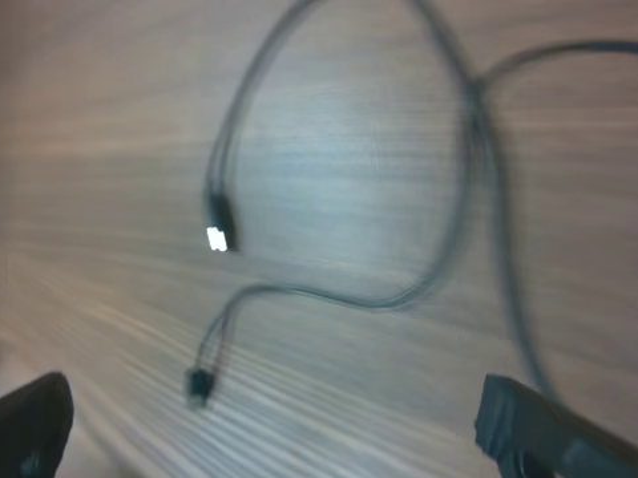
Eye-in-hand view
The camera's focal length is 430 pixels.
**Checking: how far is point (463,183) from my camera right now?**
20.1 cm

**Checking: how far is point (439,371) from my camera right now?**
20.3 cm

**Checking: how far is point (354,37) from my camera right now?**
23.7 cm

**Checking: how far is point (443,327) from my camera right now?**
20.3 cm

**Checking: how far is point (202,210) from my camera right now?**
29.9 cm

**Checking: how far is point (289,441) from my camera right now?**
24.8 cm

